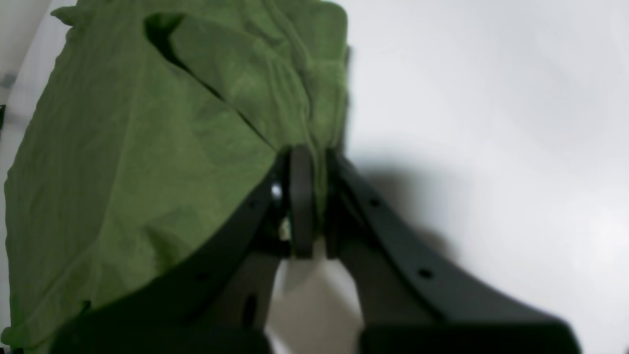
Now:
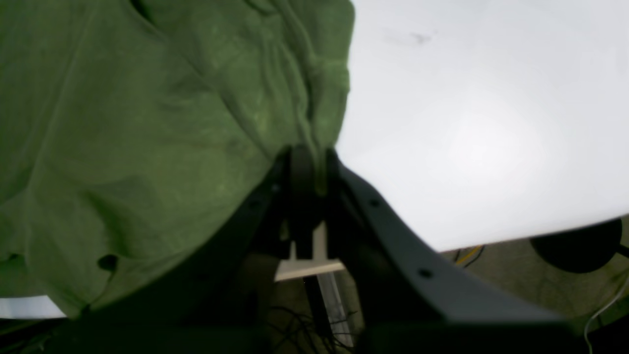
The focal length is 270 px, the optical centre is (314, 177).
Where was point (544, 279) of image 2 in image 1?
out of view
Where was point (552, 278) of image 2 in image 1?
out of view
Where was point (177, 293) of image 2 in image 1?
on the gripper
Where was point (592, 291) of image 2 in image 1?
out of view
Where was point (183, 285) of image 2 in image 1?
on the gripper
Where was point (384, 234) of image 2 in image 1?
on the gripper
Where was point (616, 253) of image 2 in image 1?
out of view
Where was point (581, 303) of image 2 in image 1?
out of view
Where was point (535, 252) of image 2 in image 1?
out of view
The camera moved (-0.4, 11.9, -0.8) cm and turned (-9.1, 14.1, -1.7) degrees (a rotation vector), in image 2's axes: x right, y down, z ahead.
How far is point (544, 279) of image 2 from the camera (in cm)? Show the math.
In image 1: out of view, so can't triangulate
Depth by eye ≈ 75.2 cm
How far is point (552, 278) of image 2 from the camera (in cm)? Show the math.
In image 1: out of view, so can't triangulate
Depth by eye ≈ 74.6 cm
